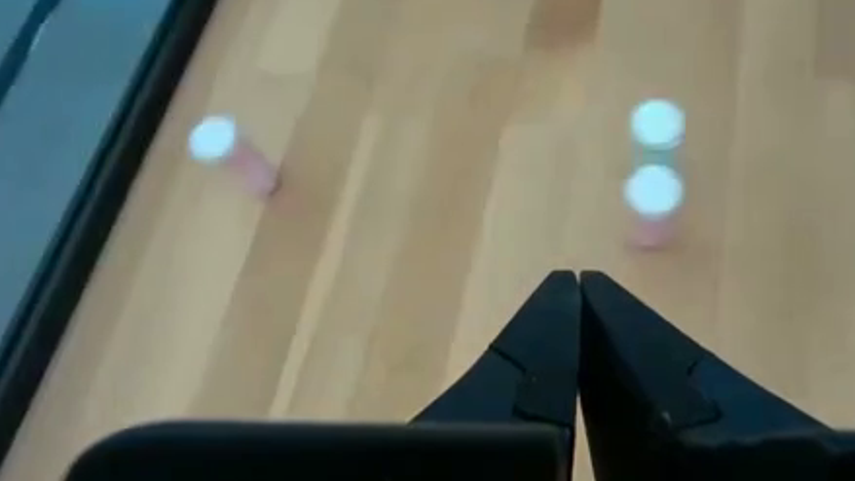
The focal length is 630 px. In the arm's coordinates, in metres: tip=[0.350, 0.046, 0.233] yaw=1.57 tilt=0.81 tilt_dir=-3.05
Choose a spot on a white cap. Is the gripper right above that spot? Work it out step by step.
White cap: pixel (655, 185)
Where the gripper would land: (589, 438)
Gap right in the image ≈ 0.038 m
Gap up in the image ≈ 0.110 m
Image right, in the arm's axes = (cos(yaw), sin(yaw)) = (cos(1.57), sin(1.57)) = (0.001, 1.000)
Image up, in the arm's axes = (-sin(yaw), cos(yaw)) = (-1.000, 0.001)
Move = gap right × image right + gap up × image up = 0.038 × (0.001, 1.000) + 0.110 × (-1.000, 0.001) = (-0.110, 0.038) m
Target = tip + move = (0.350, 0.046) + (-0.110, 0.038) = (0.240, 0.084) m
Length of the move = √((-0.110)² + 0.038²) = 0.116 m
Lined up (within 0.02 m)? 0.116 ≥ 0.02, so no
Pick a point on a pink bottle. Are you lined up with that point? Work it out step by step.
Pink bottle: pixel (217, 145)
Where the gripper would land: (589, 438)
Gap right in the image ≈ -0.198 m
Gap up in the image ≈ 0.149 m
Image right, in the arm's axes = (cos(yaw), sin(yaw)) = (cos(1.57), sin(1.57)) = (0.001, 1.000)
Image up, in the arm's axes = (-sin(yaw), cos(yaw)) = (-1.000, 0.001)
Move = gap right × image right + gap up × image up = -0.198 × (0.001, 1.000) + 0.149 × (-1.000, 0.001) = (-0.149, -0.198) m
Target = tip + move = (0.350, 0.046) + (-0.149, -0.198) = (0.201, -0.152) m
Length of the move = √((-0.149)² + (-0.198)²) = 0.248 m
Lined up (within 0.02 m)? 0.248 ≥ 0.02, so no
